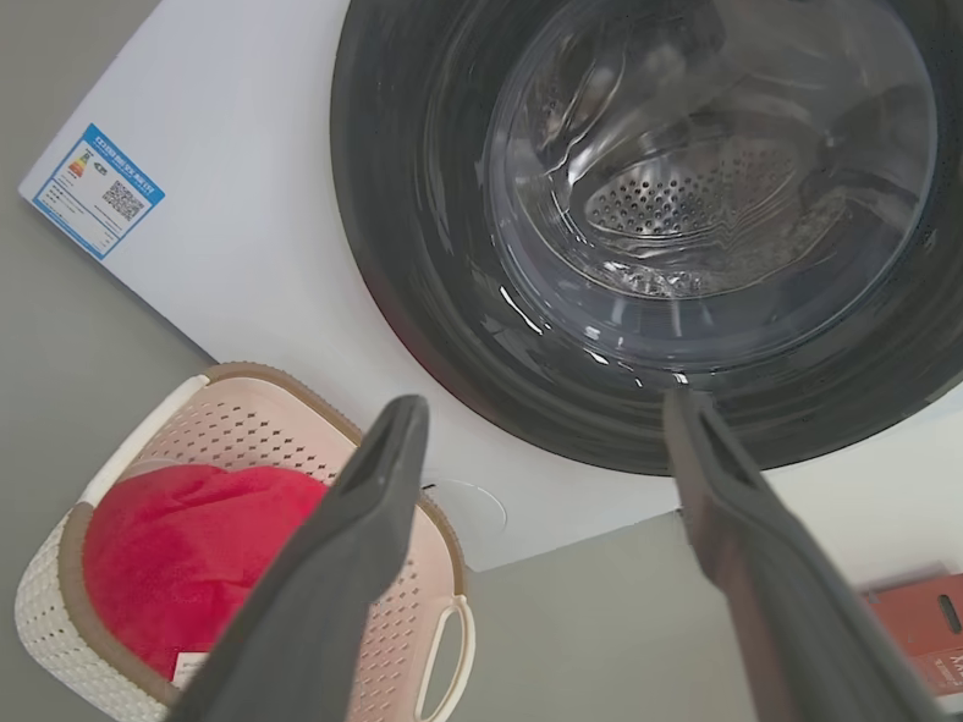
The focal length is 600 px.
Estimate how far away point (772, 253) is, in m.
0.463
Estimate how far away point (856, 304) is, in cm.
43.7
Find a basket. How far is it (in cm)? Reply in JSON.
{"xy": [50, 621], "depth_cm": 31.0}
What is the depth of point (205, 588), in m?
0.409
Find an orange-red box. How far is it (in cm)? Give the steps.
Location: (935, 632)
Edge pixels: (918, 579), (956, 694)
Size in pixels = √((956 - 918)² + (694 - 579)²) = 121 px
Actual size ≈ 30.3 cm
Depth = focal length · actual size / size in pixels = 600 · 30.3 / 121 = 150.2 cm
